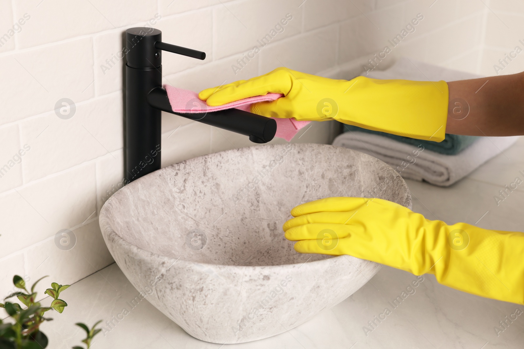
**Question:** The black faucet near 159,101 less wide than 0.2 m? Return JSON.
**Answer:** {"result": true}

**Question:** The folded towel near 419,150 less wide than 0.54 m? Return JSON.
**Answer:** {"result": true}

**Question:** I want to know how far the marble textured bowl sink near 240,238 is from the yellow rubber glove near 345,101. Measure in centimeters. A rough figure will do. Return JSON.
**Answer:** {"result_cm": 21}

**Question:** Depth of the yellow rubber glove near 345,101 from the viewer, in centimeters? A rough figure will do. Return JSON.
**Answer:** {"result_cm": 89}

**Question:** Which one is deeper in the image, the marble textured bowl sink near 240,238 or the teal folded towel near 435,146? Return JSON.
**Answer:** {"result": "teal folded towel"}

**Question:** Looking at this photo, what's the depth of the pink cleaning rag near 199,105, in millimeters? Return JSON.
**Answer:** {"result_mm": 816}

